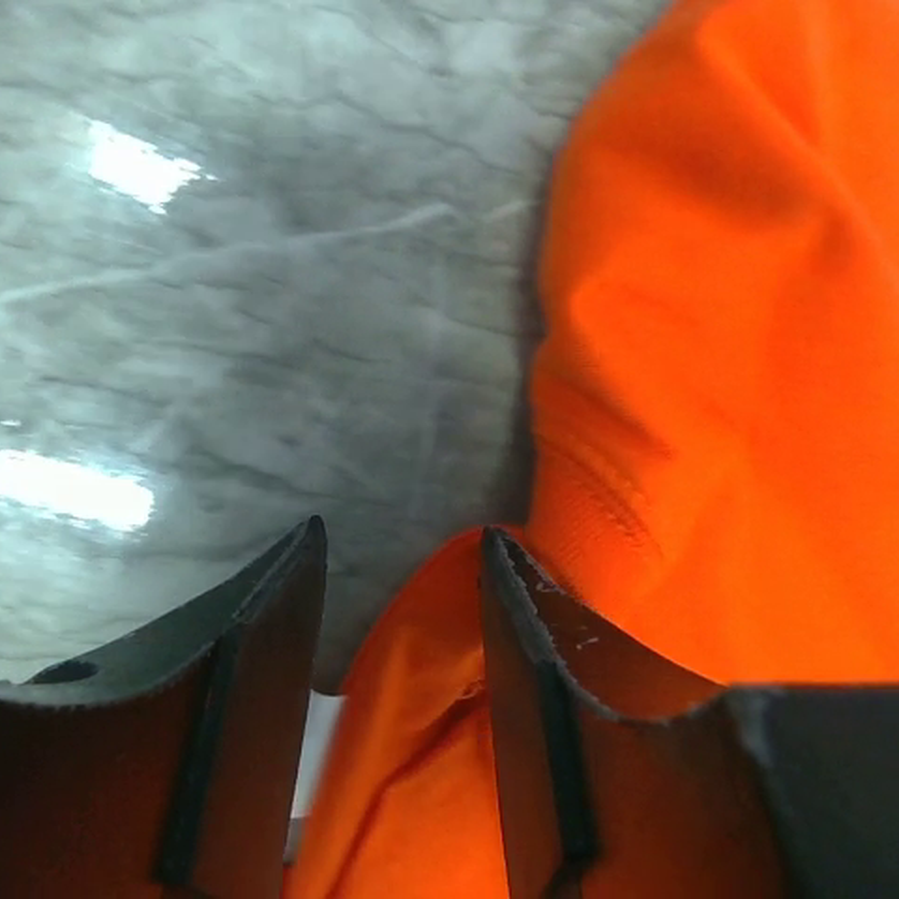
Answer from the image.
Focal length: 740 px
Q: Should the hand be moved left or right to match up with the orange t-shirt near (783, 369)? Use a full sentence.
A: To center on the orange t-shirt, the arm must translate right.
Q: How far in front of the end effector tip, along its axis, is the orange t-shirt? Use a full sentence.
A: For the fingertips to be even with the orange t-shirt, the arm must advance 3.1 cm.
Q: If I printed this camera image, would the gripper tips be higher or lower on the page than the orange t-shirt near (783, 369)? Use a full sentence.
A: In the camera image, the gripper tips appear lower than the orange t-shirt near (783, 369).
